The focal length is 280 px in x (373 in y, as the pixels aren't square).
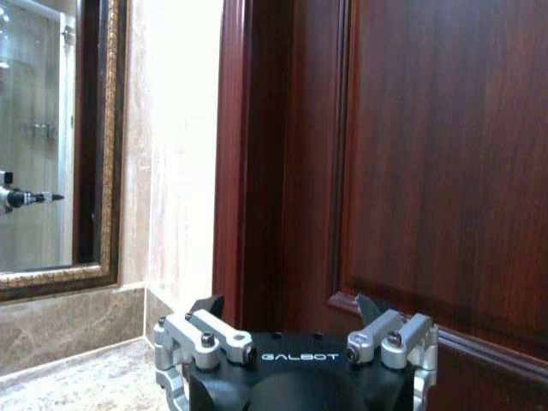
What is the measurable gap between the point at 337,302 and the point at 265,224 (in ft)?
0.583

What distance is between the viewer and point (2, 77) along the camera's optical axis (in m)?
1.885

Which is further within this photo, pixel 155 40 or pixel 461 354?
pixel 155 40

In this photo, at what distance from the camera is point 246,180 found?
20.50 inches

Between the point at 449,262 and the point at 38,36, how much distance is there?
265.1cm

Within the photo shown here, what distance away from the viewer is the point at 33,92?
198.7 cm

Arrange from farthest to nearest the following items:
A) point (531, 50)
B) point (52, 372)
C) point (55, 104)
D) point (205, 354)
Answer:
point (55, 104)
point (52, 372)
point (531, 50)
point (205, 354)

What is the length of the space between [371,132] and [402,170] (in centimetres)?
7.0

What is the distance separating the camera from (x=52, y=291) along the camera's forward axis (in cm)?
67.8

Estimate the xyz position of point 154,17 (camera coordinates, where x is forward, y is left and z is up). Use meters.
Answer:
(0.849, 0.376, 0.441)

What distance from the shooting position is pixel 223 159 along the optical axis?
53.6cm

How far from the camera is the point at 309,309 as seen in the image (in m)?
0.526

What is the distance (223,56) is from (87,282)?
0.570 metres

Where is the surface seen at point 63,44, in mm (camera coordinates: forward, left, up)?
(1907, 1474, 852)

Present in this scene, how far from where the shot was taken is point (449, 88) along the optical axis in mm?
366

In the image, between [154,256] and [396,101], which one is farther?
[154,256]

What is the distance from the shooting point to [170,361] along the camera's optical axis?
148 mm

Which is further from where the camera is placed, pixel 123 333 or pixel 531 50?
pixel 123 333

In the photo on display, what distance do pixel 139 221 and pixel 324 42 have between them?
25.54 inches

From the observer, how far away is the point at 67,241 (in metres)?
1.712

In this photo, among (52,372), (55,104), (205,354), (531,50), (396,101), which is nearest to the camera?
(205,354)

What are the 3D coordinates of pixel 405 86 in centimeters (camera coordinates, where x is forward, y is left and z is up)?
(40.8, -19.0, 13.6)

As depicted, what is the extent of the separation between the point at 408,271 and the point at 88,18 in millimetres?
1947
